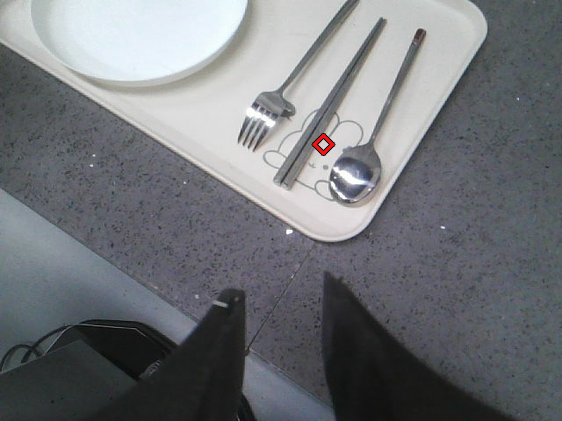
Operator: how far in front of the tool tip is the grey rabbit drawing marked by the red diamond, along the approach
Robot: Estimated 241mm.
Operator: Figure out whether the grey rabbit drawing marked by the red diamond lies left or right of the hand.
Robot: That's right.
